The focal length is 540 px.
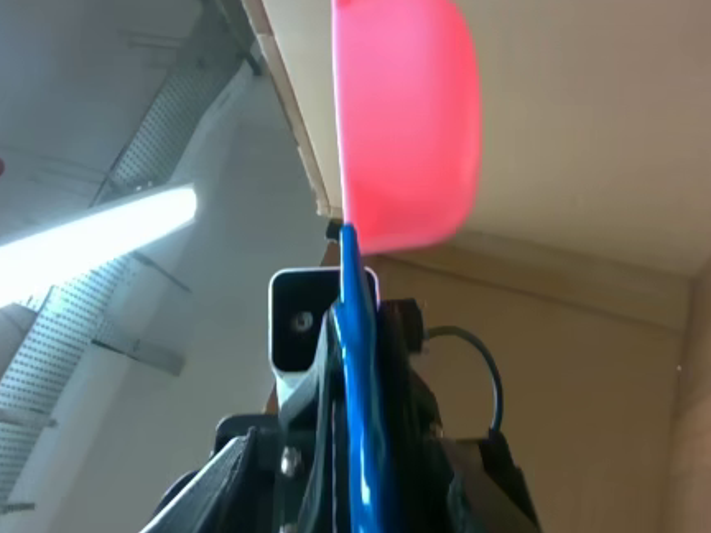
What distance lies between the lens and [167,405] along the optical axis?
232.7 cm

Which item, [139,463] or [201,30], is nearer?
[139,463]

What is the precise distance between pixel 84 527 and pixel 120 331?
824 mm

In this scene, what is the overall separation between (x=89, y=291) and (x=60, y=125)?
2.296ft

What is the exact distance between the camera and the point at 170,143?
2.381 metres

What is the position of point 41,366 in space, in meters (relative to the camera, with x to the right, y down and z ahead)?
(-1.184, 0.376, 1.978)

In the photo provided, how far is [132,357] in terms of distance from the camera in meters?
2.438

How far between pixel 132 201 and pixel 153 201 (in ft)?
0.273

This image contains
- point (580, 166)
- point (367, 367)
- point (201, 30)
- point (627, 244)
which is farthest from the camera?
point (201, 30)

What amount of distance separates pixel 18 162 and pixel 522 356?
1.997 metres

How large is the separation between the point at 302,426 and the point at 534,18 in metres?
0.662

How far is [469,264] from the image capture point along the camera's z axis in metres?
1.122

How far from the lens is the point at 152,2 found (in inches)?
97.56

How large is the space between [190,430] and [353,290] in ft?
7.789

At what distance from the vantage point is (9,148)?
200.7 centimetres

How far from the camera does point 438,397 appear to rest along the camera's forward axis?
39.87 inches

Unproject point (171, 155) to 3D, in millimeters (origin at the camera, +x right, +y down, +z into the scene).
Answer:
(-835, -504, 2403)

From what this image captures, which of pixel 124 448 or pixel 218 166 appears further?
pixel 218 166

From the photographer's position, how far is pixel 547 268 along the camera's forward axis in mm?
1082

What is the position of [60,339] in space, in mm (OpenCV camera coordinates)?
(-1146, 284, 2034)

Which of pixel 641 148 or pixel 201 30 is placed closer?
pixel 641 148

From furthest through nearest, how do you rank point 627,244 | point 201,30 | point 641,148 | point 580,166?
point 201,30 → point 627,244 → point 580,166 → point 641,148

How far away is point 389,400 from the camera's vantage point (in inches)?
4.02
